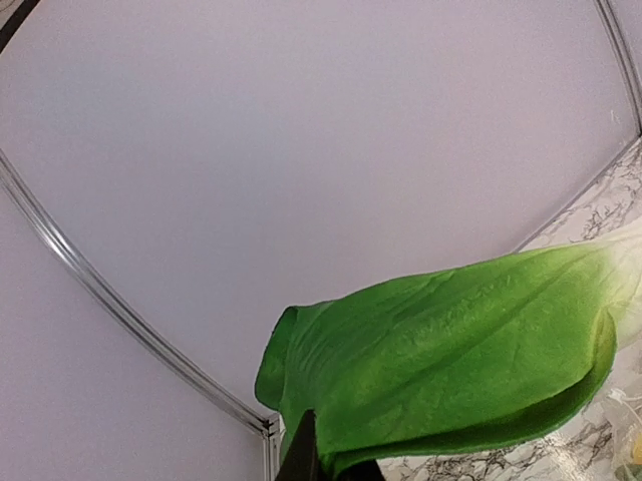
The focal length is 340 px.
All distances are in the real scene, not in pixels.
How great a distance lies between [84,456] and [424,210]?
67.5 cm

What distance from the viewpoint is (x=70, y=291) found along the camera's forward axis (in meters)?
0.497

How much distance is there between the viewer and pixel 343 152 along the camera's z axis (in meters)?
0.537

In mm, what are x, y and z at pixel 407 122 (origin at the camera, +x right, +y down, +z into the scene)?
(134, -208, 529)

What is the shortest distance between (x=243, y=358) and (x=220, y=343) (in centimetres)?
5.7

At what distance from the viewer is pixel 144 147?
0.495 metres

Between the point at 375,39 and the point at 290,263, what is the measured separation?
40.9 centimetres

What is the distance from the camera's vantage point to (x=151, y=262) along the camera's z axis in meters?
0.564

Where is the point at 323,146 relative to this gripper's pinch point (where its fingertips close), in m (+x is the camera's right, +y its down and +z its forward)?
(-0.007, -0.215, 0.438)

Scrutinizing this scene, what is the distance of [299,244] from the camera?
0.581 metres

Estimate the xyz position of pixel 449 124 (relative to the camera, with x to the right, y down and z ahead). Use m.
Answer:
(0.213, -0.213, 0.536)

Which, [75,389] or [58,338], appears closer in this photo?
[75,389]

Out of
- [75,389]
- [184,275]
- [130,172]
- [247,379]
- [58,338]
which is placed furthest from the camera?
[247,379]

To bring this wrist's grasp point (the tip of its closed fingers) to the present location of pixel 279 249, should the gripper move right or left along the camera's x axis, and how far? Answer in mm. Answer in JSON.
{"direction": "left", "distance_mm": 84}

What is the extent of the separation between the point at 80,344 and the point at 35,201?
0.297 m

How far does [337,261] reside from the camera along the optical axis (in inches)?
23.60

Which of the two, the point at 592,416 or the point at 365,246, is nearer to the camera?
the point at 592,416

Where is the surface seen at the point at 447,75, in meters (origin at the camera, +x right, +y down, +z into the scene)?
(0.207, -0.295, 0.506)

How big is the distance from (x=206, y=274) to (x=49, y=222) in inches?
13.50

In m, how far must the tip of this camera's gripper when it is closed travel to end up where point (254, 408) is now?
0.707

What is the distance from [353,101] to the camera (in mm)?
510

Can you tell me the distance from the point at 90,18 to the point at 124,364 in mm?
625

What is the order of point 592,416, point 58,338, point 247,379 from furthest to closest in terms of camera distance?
point 247,379 > point 58,338 > point 592,416

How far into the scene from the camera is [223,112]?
494mm

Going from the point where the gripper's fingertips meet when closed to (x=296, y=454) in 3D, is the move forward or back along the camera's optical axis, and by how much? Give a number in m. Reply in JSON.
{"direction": "back", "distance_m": 0.025}

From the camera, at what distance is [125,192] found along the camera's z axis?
0.516m
